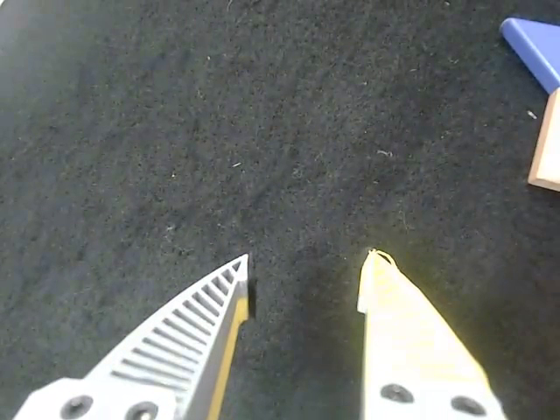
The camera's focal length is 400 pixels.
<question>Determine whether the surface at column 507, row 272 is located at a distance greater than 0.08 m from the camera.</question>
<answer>yes</answer>
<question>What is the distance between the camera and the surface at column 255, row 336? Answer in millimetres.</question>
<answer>146</answer>
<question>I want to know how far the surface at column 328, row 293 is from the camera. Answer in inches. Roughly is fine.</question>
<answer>6</answer>
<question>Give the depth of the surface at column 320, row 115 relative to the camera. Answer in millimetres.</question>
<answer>161</answer>
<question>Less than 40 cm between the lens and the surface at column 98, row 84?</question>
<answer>yes</answer>
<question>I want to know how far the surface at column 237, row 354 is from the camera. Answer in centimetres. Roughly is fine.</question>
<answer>15</answer>
